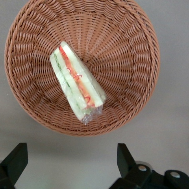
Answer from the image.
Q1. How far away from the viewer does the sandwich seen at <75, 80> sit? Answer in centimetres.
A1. Depth: 25.6 centimetres.

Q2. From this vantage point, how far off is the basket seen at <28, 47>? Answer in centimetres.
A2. I'd say 30.0 centimetres.

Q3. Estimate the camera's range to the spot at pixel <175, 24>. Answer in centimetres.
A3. 31.4 centimetres.

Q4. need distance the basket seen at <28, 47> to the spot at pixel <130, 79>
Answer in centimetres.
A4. Estimated: 22.3 centimetres.

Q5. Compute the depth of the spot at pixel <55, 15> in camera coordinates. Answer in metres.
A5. Roughly 0.289 metres from the viewpoint.

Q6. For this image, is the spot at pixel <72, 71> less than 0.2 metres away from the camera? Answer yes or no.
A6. No.

